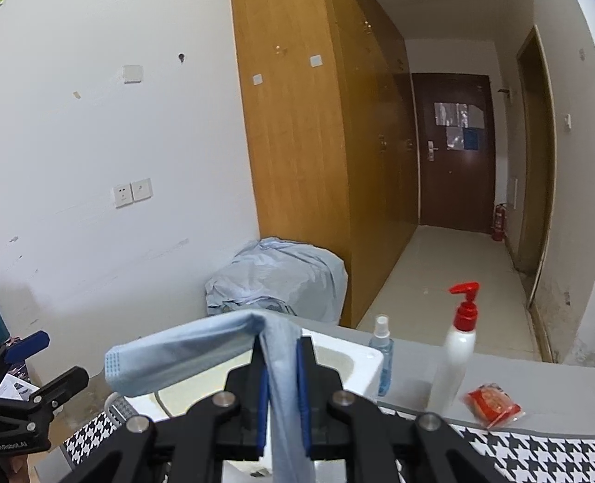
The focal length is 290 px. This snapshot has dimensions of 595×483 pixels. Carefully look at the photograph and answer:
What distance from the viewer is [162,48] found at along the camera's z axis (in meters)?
0.99

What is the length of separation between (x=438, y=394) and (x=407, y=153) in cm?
284.6

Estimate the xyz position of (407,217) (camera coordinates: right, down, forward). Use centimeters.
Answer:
(114.4, -26.3, 280.9)

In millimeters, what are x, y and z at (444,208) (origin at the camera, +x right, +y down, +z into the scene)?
(1927, -474, 3357)

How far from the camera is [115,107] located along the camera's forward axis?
0.88 m

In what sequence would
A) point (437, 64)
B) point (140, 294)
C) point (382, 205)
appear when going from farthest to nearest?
point (437, 64) → point (382, 205) → point (140, 294)

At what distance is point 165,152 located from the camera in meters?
1.12

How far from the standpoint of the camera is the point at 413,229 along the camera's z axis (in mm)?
3254

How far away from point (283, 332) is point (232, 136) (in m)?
1.52

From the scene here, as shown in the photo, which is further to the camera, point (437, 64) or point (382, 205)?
point (437, 64)

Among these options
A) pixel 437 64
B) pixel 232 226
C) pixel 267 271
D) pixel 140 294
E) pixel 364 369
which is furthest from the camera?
pixel 437 64

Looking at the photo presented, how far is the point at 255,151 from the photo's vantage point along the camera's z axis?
5.105 ft

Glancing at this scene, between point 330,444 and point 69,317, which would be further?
point 69,317

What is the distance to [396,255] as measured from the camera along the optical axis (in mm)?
2483

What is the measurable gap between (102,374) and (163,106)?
1.21m

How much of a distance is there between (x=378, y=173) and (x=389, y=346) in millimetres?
1598

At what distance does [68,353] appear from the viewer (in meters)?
0.77

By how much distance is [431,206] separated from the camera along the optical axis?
344.4cm

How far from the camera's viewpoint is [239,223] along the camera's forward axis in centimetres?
158.2

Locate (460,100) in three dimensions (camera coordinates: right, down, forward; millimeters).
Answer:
(2023, -1805, 2783)

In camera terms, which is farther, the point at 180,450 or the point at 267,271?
the point at 267,271

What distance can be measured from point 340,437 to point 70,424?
1324mm

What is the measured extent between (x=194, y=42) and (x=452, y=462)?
1637mm
